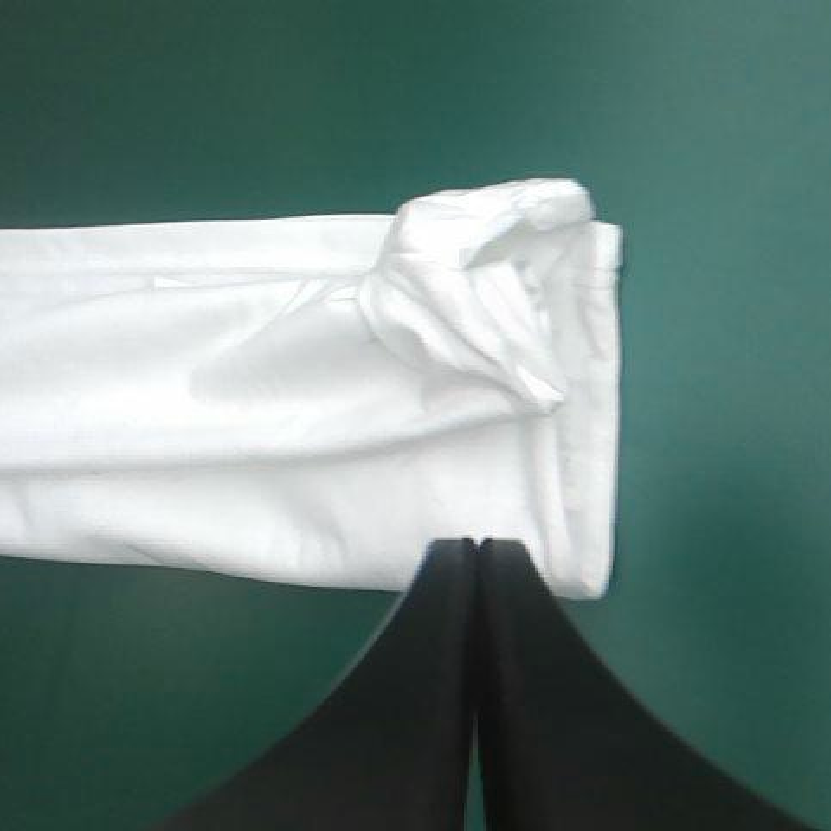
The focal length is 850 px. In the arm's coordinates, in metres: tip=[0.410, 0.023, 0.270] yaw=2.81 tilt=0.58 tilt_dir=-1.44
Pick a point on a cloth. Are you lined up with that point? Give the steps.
Cloth: at (298, 399)
Where the gripper would land: (618, 549)
Error right in the picture ≈ -0.123 m
Error up in the picture ≈ 0.054 m
Picture right, in the arm's axes = (cos(yaw), sin(yaw)) = (cos(2.81), sin(2.81)) = (-0.946, 0.326)
Picture up, in the arm's axes = (-sin(yaw), cos(yaw)) = (-0.326, -0.946)
Move = error right × picture right + error up × picture up = -0.123 × (-0.946, 0.326) + 0.054 × (-0.326, -0.946) = (0.099, -0.091) m
New position = tip + move = (0.410, 0.023) + (0.099, -0.091) = (0.509, -0.068) m
Distance to move = √(0.099² + (-0.091)²) = 0.134 m
Lined up (within 0.02 m)? 0.134 ≥ 0.02, so no
